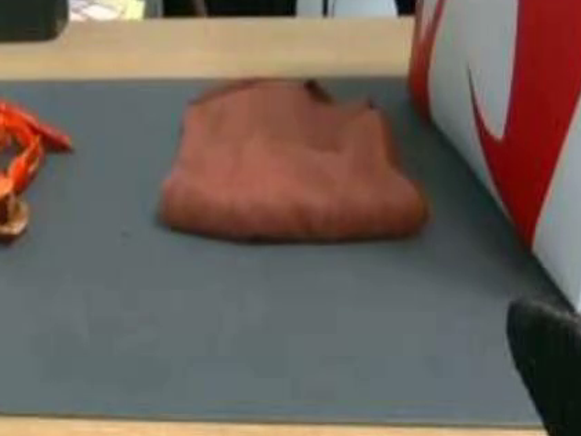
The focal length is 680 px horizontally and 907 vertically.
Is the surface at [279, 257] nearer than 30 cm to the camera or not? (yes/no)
No.
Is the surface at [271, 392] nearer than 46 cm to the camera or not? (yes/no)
Yes.
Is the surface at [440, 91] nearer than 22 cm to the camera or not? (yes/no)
No.
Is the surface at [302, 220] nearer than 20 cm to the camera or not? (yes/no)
No.
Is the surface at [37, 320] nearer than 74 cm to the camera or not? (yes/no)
Yes.
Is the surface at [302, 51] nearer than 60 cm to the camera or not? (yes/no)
No.
